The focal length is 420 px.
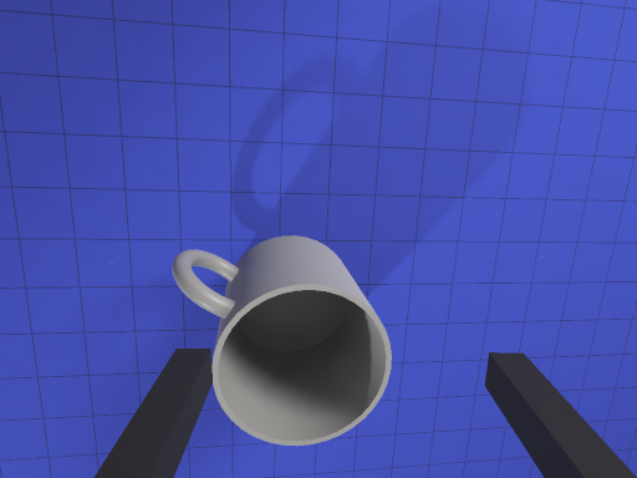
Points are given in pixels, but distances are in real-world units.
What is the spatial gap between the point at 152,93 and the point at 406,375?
274 millimetres

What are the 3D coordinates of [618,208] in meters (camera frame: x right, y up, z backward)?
(0.233, 0.024, -0.323)

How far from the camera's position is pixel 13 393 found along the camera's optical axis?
29.0 cm

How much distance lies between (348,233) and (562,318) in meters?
0.20

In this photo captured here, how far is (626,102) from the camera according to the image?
30.2cm

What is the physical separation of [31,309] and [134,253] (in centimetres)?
7.8

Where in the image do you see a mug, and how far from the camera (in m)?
(291, 340), 0.306 m

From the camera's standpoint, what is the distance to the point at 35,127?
0.25 meters

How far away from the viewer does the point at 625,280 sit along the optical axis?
341 mm

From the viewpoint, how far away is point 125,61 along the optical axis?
0.818 ft

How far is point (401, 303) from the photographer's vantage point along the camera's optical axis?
0.32 meters

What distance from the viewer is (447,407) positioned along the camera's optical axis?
13.65 inches

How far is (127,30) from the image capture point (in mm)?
246

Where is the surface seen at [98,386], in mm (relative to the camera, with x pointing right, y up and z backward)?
(-157, -106, -298)

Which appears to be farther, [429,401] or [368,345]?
[429,401]

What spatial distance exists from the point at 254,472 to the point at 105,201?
23.9cm

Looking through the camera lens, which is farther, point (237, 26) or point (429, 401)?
point (429, 401)
